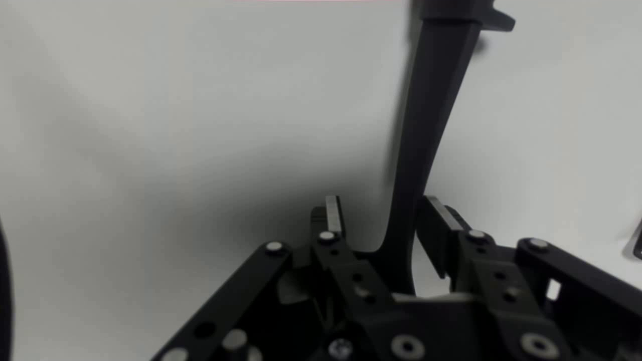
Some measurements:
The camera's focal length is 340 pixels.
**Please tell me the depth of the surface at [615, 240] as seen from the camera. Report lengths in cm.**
That's 19.6 cm.

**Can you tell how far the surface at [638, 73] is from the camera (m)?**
0.160 m or so.

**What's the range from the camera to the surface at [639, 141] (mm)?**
Somewhere near 172 mm.

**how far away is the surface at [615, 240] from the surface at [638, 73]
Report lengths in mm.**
94 mm or so.

